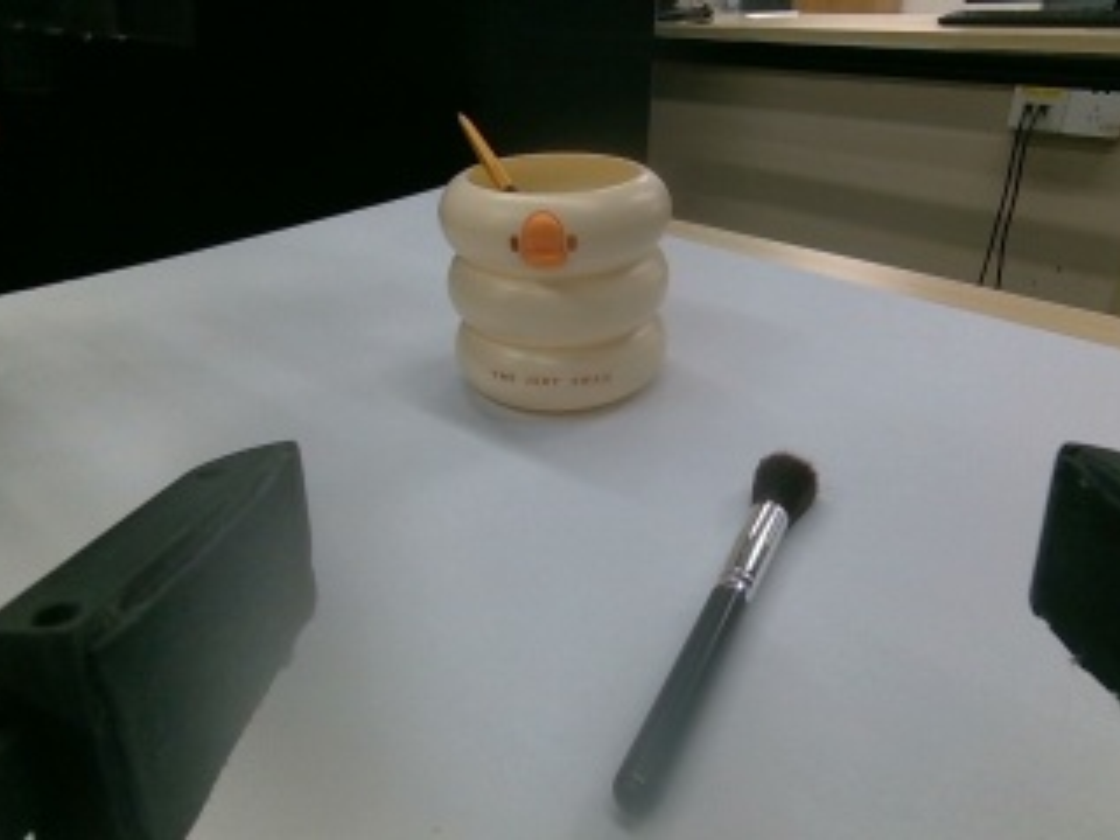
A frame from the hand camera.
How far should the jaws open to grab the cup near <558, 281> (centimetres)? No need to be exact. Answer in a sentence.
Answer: The real-world width of the cup near <558, 281> is close to 10 cm.
